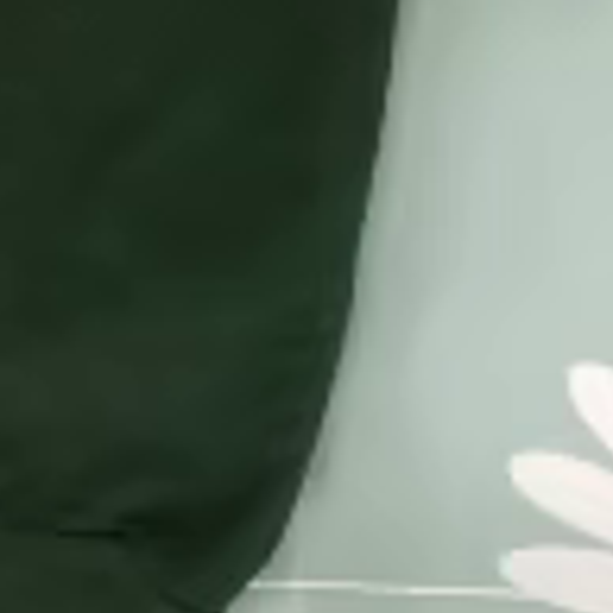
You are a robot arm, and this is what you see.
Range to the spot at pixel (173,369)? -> 24.3 centimetres
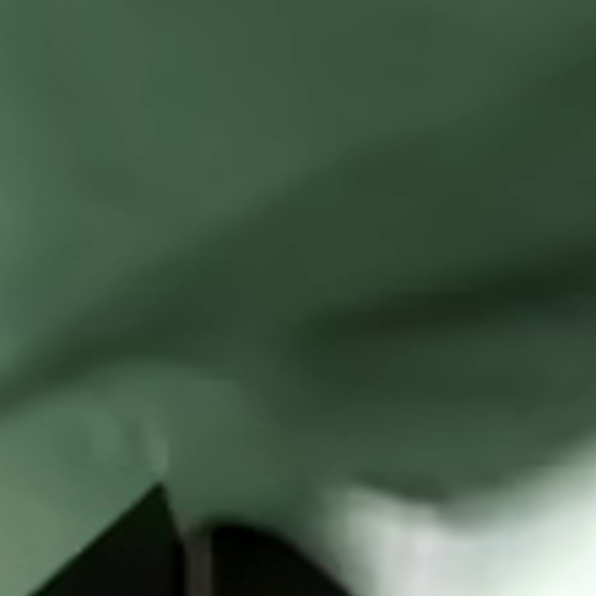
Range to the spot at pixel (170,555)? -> 16.3 centimetres
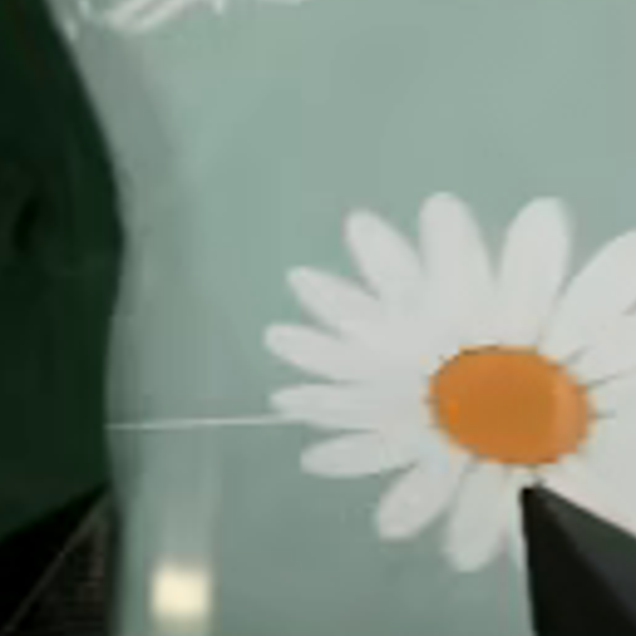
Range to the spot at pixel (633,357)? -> 27.1 centimetres
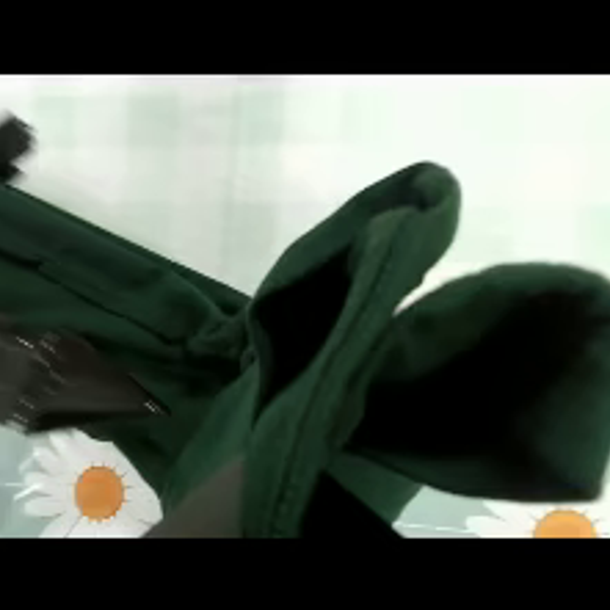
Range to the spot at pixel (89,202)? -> 46.4 centimetres
